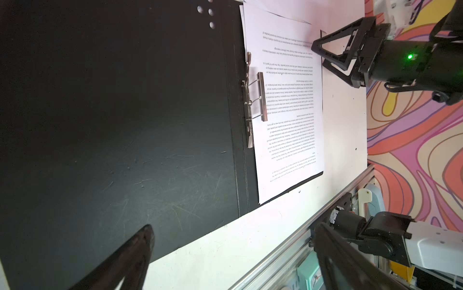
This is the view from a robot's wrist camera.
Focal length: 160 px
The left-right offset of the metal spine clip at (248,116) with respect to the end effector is 2.9 cm right.
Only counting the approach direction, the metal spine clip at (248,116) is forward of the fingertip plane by 18.7 cm.
